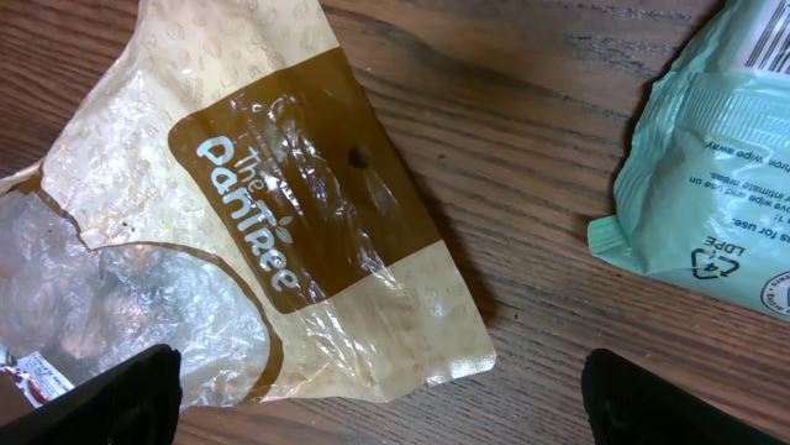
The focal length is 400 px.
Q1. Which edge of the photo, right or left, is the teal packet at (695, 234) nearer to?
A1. Right

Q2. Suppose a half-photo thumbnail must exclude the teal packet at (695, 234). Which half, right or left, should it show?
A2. Left

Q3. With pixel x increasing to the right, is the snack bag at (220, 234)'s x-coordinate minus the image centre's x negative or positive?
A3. Negative

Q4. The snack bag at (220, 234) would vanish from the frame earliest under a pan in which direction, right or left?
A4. Right

